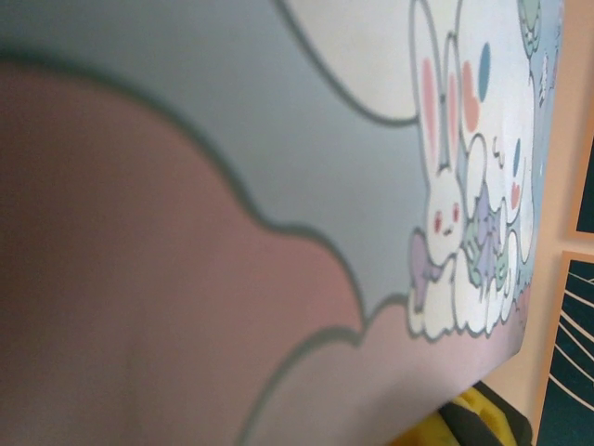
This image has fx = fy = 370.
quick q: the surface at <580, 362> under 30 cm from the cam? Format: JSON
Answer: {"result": false}
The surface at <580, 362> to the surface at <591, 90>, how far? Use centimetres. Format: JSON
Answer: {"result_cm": 38.7}
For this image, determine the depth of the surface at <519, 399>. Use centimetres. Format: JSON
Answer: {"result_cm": 56.0}
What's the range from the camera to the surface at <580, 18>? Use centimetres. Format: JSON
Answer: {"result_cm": 51.9}
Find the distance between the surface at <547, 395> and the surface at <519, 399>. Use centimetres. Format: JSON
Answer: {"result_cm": 3.8}
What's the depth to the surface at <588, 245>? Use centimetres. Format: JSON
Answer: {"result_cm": 51.4}
